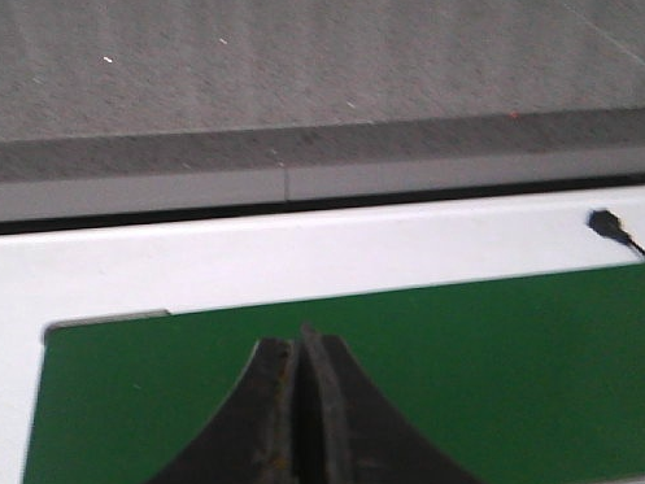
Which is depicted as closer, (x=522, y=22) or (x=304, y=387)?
(x=304, y=387)

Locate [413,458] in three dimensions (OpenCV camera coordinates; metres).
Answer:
(0.011, 0.026, 0.077)

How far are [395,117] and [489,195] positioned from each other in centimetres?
13.0

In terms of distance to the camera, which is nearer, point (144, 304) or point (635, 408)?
point (635, 408)

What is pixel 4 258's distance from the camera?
546 millimetres

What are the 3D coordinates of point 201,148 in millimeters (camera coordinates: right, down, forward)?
(-105, -81, 548)

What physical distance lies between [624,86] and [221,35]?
1.288 ft

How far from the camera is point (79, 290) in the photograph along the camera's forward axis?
1.711 ft

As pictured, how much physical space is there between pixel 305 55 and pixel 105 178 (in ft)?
0.69

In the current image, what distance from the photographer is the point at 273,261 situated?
1.824 feet

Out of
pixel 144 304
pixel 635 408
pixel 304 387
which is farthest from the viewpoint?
pixel 144 304

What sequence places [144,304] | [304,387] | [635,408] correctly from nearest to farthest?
1. [304,387]
2. [635,408]
3. [144,304]

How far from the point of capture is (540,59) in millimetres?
608

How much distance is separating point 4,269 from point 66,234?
0.06 m

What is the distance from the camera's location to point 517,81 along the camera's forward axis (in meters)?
0.62

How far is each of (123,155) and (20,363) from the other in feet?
0.62

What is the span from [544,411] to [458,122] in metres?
0.29

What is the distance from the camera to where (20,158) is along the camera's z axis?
1.726ft

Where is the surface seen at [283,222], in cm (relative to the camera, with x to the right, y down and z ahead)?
(-3.7, -1.8, 59.8)

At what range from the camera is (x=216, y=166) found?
56.5 cm

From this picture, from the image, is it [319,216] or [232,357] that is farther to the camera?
[319,216]

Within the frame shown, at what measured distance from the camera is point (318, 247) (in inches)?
22.55

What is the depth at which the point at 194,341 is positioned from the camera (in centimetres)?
39.5
